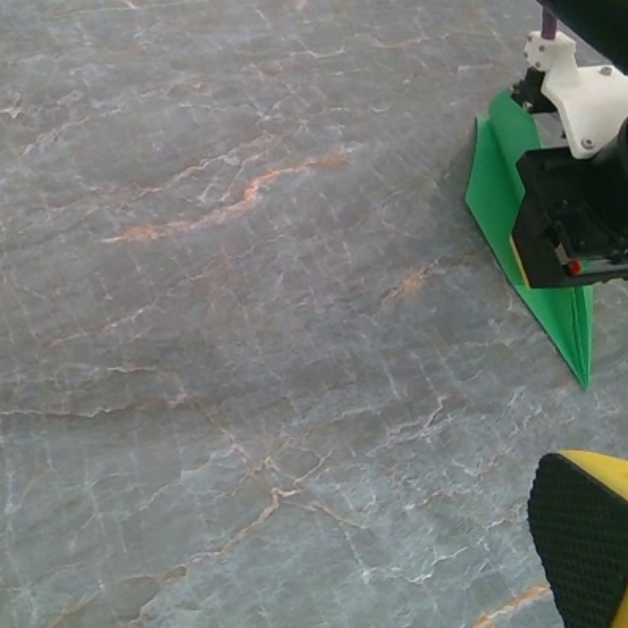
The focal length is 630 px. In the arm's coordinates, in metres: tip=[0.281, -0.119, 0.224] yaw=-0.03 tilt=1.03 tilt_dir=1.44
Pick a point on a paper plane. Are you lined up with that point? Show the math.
Paper plane: pixel (497, 184)
Spot straight below the gripper: (151, 590)
Gap right in the picture: about 0.217 m
Gap up in the picture: about 0.245 m
Picture right, in the arm's axes = (cos(yaw), sin(yaw)) = (cos(-0.03), sin(-0.03)) = (1.000, -0.030)
Picture up, in the arm's axes = (-sin(yaw), cos(yaw)) = (0.030, 1.000)
Move = gap right * picture right + gap up * picture up = 0.217 * (1.000, -0.030) + 0.245 * (0.030, 1.000) = (0.224, 0.238) m
New position = tip + move = (0.281, -0.119) + (0.224, 0.238) = (0.505, 0.119) m
Distance to move = sqrt(0.224^2 + 0.238^2) = 0.327 m
Lined up (within 0.02 m)? 0.327 >= 0.02, so no
